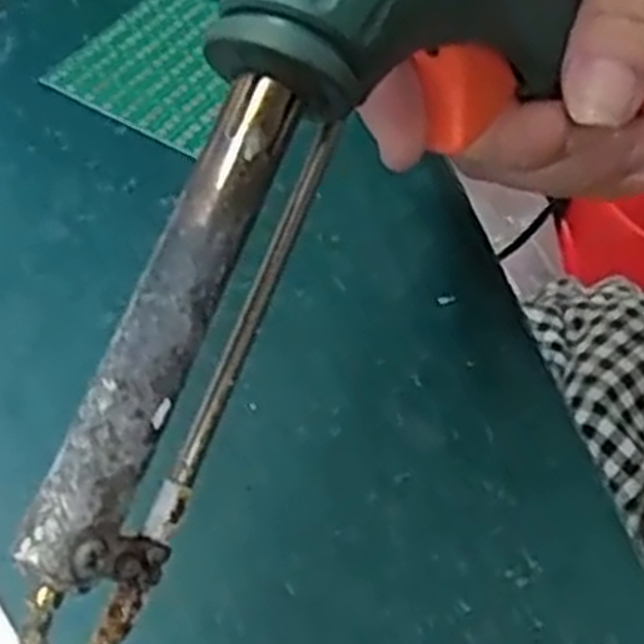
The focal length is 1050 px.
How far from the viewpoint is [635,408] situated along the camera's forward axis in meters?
0.39

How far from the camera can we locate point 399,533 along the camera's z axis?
0.810 ft

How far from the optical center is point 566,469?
0.26 meters

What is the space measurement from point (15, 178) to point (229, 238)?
159 mm

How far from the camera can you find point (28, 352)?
270 millimetres

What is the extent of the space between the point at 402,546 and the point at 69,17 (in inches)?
8.40

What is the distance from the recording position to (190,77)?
0.33 m

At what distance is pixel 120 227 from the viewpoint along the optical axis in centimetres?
29.7

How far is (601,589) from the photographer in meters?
0.24

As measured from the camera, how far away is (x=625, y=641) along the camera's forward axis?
23.5 cm

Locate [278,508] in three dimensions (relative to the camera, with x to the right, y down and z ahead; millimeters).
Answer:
(-10, 41, 246)

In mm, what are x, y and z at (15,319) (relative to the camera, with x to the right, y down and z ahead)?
(-79, -2, 274)

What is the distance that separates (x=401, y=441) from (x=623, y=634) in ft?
0.21

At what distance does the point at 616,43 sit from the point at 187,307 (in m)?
0.12

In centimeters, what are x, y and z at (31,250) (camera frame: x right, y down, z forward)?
(-7.9, -2.0, 28.7)

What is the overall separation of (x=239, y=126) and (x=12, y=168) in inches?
6.25

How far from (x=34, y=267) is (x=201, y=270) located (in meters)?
0.13

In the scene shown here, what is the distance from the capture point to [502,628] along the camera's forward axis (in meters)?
0.24
